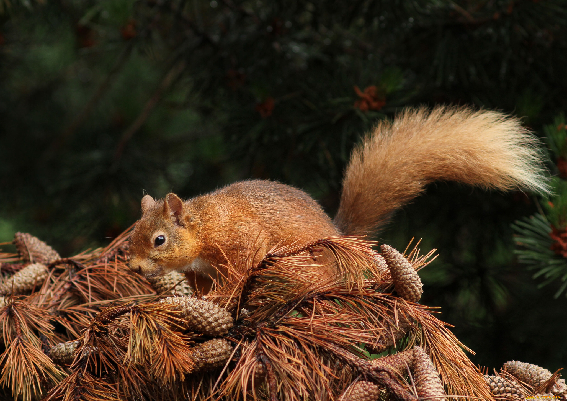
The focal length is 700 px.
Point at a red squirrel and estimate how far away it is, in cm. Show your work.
Pixel: (361, 191)
Endpoints: (132, 253), (535, 137)
Span in the image = √((535 - 132)² + (253 - 137)²) = 419 px
True span ≈ 34.9 cm
Distance from the camera = focal length · true span / span in the image = 700 · 34.9 / 419 = 58.3 cm
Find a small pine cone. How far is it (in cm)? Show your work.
Pixel: (202, 315)
Endpoints: (160, 299), (229, 328)
Span in the image = √((229 - 160)² + (328 - 299)²) = 75 px
True span ≈ 4.5 cm
Distance from the camera = focal length · true span / span in the image = 700 · 4.5 / 75 = 42.0 cm
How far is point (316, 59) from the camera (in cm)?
73.9
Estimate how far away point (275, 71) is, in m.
0.705
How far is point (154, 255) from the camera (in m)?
0.565
